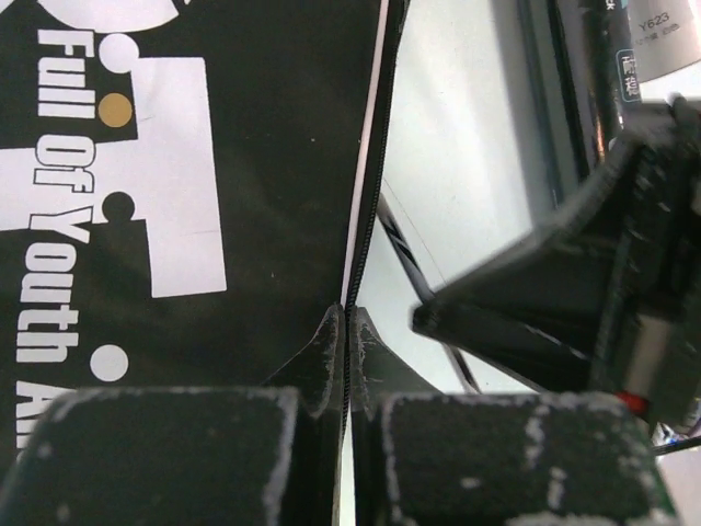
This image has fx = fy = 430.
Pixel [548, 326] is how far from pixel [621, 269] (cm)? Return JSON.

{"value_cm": 4.0}

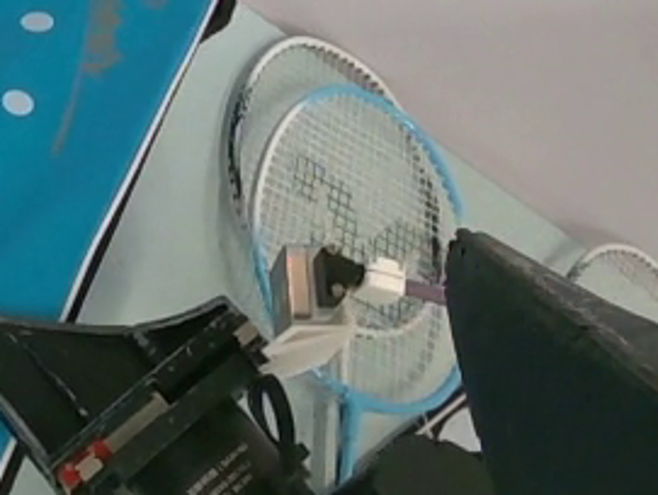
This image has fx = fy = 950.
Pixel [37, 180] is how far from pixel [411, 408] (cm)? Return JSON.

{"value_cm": 30.2}

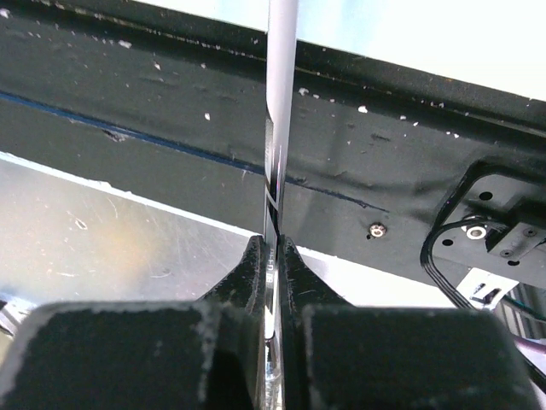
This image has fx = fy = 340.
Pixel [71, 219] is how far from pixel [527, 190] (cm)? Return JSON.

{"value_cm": 37.5}

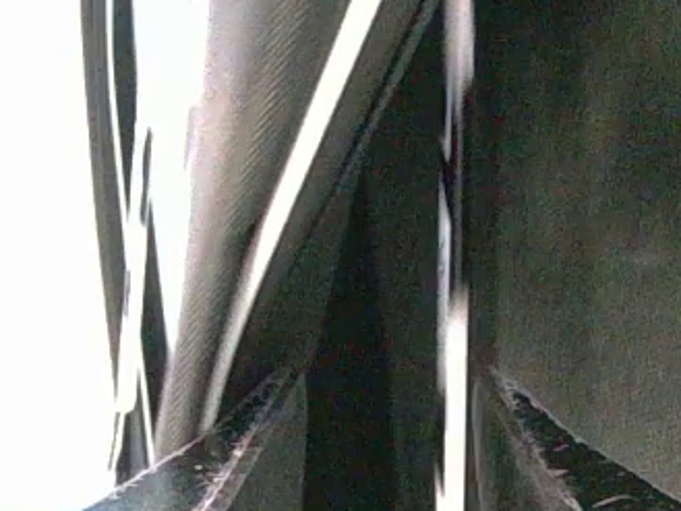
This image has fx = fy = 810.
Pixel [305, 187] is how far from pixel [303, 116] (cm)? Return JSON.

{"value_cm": 1.0}

